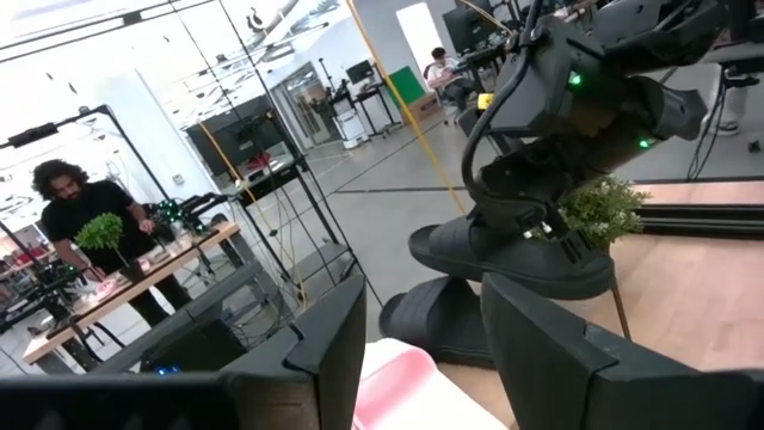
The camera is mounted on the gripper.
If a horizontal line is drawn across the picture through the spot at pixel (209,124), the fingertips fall below it.
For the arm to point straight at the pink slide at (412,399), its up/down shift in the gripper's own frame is 0.232 meters down.
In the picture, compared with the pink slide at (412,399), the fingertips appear higher.
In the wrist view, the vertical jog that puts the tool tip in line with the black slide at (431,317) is 0.190 meters down.
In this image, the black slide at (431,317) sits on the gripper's right.
